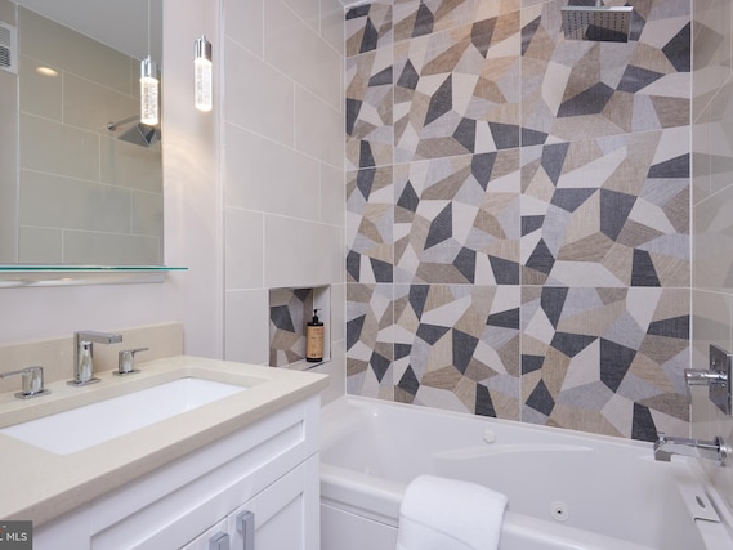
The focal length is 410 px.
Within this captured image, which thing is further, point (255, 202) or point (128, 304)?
point (255, 202)

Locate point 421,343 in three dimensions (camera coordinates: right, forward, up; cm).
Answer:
(27, 201, -33)

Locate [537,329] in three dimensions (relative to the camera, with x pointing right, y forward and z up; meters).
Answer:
(0.73, 1.78, -0.23)

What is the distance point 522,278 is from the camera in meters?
1.81

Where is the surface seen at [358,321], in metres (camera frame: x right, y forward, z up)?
(-0.04, 2.15, -0.24)

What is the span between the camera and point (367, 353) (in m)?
2.12

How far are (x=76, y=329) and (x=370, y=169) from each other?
150 cm

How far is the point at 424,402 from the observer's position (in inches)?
78.9

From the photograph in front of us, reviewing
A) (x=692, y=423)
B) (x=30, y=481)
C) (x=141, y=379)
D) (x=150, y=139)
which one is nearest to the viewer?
(x=30, y=481)

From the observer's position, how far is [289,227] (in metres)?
1.76

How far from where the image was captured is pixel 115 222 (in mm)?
1116

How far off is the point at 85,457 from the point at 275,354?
1245mm

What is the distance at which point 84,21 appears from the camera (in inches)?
40.8

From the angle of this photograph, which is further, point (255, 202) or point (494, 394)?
point (494, 394)

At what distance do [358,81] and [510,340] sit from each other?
150 cm

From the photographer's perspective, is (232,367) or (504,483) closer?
(232,367)

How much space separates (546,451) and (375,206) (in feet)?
4.39

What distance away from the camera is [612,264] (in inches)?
66.3

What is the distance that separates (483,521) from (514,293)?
1007mm

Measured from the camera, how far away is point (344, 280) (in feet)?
7.13

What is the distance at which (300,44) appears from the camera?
1834 millimetres

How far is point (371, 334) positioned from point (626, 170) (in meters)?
1.32

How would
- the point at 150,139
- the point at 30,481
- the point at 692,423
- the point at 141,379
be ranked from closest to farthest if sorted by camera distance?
1. the point at 30,481
2. the point at 141,379
3. the point at 150,139
4. the point at 692,423
